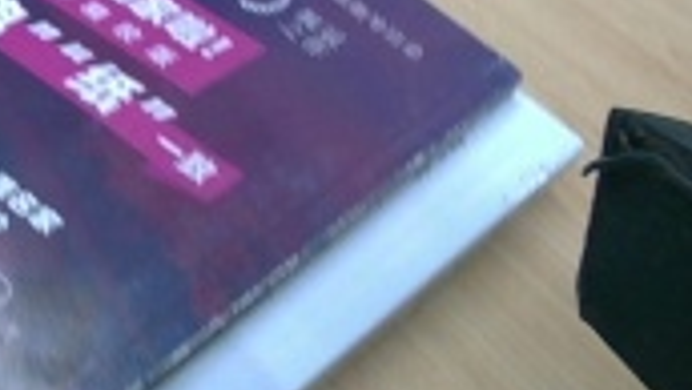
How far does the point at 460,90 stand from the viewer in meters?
0.19

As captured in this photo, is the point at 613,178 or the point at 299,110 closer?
the point at 613,178

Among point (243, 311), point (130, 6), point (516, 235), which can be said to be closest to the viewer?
point (243, 311)

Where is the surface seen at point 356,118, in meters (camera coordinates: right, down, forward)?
(0.001, -0.015, 0.178)

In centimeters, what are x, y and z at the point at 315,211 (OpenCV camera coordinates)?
(-0.6, 0.3, 16.4)

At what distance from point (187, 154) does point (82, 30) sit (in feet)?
0.13

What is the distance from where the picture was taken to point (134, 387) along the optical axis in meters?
0.14

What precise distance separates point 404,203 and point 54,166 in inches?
2.77

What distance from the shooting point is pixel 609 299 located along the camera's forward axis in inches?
3.91

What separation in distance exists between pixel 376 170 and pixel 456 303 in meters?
0.04

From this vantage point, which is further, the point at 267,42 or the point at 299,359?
the point at 267,42

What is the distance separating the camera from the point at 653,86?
25.2 cm

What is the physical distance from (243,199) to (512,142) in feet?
0.23

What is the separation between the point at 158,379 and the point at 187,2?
8.5 centimetres

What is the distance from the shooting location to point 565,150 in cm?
20.5

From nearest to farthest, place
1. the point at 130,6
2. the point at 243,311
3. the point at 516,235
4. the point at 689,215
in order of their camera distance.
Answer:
the point at 689,215, the point at 243,311, the point at 130,6, the point at 516,235

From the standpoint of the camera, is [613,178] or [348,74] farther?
[348,74]

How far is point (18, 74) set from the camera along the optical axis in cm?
16.3

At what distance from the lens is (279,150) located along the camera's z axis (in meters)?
0.17

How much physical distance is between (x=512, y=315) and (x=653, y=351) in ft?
0.34

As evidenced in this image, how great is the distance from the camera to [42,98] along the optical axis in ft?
0.53

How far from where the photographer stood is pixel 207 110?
17.1cm

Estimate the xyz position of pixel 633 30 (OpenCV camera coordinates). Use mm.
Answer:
(78, -47, 265)
